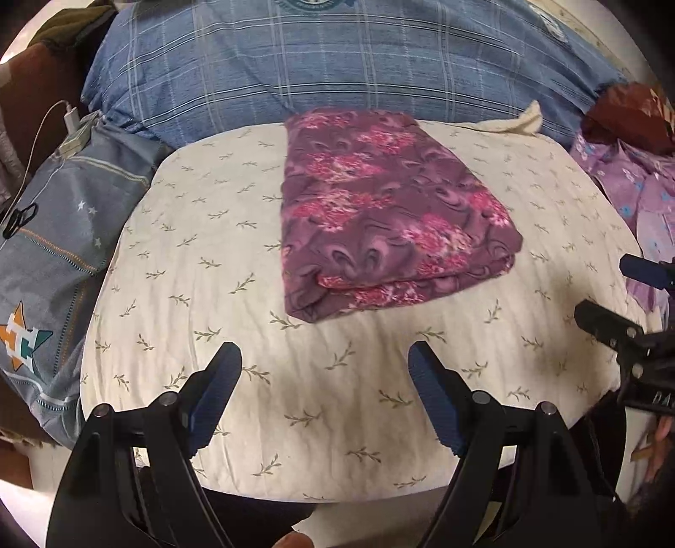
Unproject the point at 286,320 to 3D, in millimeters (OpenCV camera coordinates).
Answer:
(-33, 33, 197)

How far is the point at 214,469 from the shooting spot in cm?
13.6

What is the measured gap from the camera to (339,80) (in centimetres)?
36.5

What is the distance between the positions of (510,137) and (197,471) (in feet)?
2.148

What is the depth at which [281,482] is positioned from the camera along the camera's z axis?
13.4 cm

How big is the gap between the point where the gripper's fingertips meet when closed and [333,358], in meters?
0.056

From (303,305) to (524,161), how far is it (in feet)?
1.422

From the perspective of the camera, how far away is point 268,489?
0.429 feet

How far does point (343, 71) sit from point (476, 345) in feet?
1.518

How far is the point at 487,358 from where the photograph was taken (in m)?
0.169

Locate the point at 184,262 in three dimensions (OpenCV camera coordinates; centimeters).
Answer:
(-14.4, -1.5, 23.1)

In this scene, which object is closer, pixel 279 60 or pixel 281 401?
pixel 281 401

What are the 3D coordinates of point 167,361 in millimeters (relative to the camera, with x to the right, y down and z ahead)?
(-132, 69, 175)

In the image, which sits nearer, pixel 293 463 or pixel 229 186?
pixel 293 463

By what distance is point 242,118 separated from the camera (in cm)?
39.9

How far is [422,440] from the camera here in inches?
5.73

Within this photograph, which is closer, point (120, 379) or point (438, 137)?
point (120, 379)

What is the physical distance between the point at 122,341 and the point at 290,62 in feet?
1.556

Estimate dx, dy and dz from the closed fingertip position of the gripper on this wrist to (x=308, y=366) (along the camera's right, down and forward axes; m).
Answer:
(-0.015, 0.029, 0.048)

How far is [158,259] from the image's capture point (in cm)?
23.5

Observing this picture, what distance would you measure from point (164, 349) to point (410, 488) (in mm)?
218

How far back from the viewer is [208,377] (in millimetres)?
83

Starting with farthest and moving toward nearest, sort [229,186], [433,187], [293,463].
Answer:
1. [229,186]
2. [433,187]
3. [293,463]

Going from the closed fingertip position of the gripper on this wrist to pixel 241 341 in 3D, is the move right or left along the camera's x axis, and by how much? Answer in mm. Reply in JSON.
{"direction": "left", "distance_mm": 66}

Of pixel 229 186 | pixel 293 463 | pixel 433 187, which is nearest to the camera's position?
pixel 293 463

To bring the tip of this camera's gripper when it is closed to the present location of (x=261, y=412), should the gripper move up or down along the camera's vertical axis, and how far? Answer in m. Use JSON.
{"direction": "down", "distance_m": 0.060}

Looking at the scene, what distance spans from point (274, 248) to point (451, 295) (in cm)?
16.3
